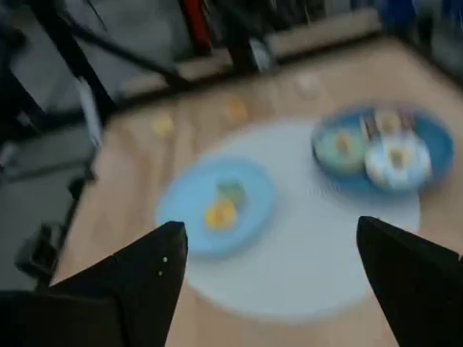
For the fingers to line up with the tiny yellow donut near (x=219, y=216), the hand should shift 4.5cm left.
Relative to the jaws, the side-to-side position of the light blue plate near (x=189, y=196) is 9.9cm left.
Compared with the jaws, the tiny green donut near (x=340, y=143) is off to the right.
The photo places the tiny green donut near (x=340, y=143) at a depth of 46.6cm.
